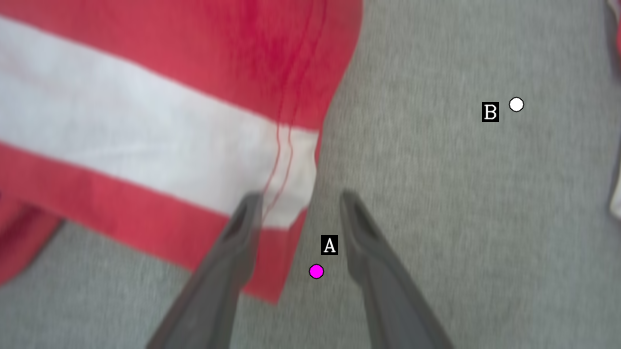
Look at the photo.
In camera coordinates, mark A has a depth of 10.8 cm.
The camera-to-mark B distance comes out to 12.2 cm.
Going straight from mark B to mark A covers 11.2 cm.
